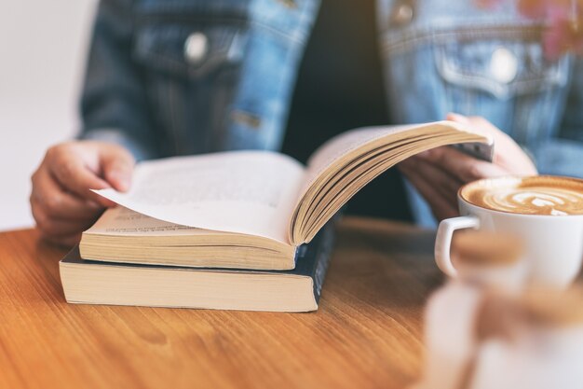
Prompt: Work out how far the book page at x=218, y=192 is from the camera's viewpoint. Give it in cm.
Response: approx. 52.0 centimeters

Prompt: Measure how far the closed book at x=201, y=282 and the spot at x=364, y=87 are from each other. Give it in cm.
Response: approx. 32.2 centimeters

Prompt: 34 centimeters — is the pocket flap at x=499, y=67 closer than that to the camera? Reply YES or NO.
Response: NO

Prompt: Find the depth of the spot at x=291, y=126. Give it in cm.
Response: approx. 78.6 centimeters

Prompt: What's the depth of the spot at x=364, y=87 in this frame? Give it in cm.
Response: approx. 74.7 centimeters

Prompt: How far does the closed book at x=201, y=282 lie from the point of view of this shot? Give it in cm.
Response: approx. 47.1 centimeters

